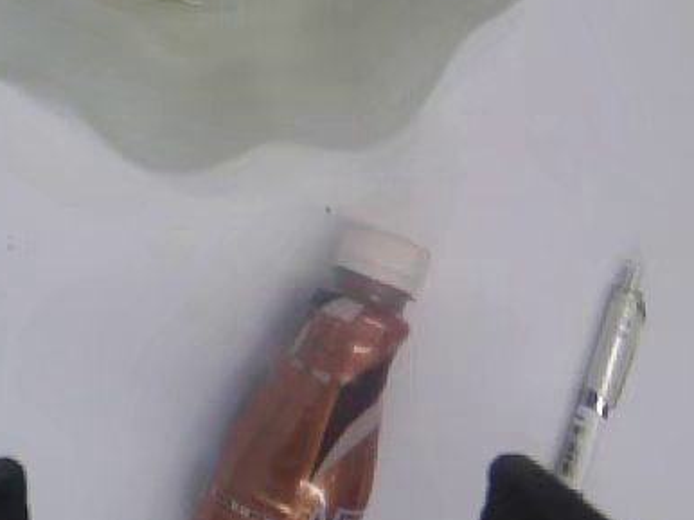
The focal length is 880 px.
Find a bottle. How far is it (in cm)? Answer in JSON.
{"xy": [292, 468], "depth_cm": 30.0}
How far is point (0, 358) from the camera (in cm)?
34.3
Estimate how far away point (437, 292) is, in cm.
35.1
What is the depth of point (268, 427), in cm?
30.9
